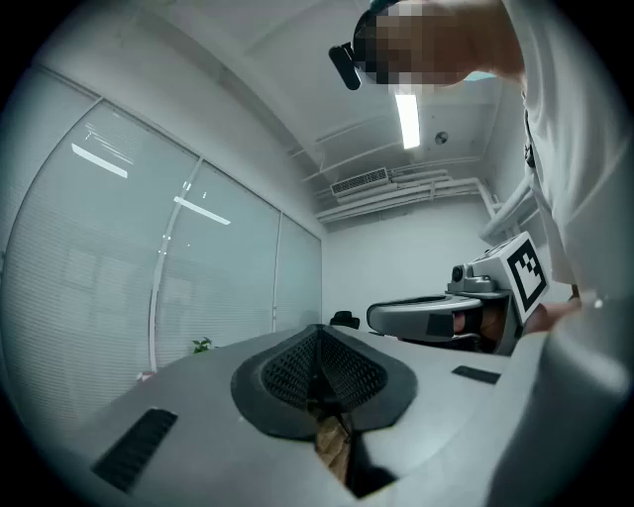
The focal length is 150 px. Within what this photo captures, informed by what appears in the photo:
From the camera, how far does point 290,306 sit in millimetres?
1750

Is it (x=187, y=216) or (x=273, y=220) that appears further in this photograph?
(x=273, y=220)

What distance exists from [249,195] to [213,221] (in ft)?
1.72

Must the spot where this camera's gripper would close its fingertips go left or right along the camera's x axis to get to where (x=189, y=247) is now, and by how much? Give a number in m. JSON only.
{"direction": "left", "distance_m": 0.934}

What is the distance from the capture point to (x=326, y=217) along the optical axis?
8.788ft

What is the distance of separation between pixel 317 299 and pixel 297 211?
1410mm

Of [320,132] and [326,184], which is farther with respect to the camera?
[326,184]

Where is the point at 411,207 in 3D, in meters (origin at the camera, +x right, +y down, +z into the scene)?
(1.679, -0.819, 2.343)

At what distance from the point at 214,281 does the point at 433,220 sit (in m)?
3.05

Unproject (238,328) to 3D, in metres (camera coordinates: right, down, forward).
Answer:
(-0.680, 0.646, 1.114)

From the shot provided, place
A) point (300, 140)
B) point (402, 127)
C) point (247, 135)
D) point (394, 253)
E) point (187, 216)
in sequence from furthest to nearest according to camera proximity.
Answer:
point (394, 253)
point (300, 140)
point (247, 135)
point (402, 127)
point (187, 216)

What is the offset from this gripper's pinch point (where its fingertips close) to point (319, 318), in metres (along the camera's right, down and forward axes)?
(0.024, 0.991, 2.157)

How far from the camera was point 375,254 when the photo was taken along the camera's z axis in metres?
2.38

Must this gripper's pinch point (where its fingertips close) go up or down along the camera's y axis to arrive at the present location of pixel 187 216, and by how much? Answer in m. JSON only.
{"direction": "up", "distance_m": 0.329}

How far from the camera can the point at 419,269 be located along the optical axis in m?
2.01

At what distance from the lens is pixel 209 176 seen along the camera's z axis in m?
1.06

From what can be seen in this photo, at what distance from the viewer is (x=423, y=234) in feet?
6.96

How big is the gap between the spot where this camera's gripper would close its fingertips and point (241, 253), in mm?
1376

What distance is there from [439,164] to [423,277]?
1.82 meters

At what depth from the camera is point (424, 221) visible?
2.17 meters

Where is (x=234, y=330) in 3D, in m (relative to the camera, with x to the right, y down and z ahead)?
(-0.699, 0.650, 1.078)

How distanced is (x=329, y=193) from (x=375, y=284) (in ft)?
6.10

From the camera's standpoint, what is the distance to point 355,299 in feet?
7.55

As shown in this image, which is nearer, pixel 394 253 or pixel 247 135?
pixel 247 135

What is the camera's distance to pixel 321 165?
6.769 ft

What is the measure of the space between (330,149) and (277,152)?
0.83 meters

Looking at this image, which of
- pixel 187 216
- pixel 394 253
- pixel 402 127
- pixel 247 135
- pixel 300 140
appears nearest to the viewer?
pixel 187 216
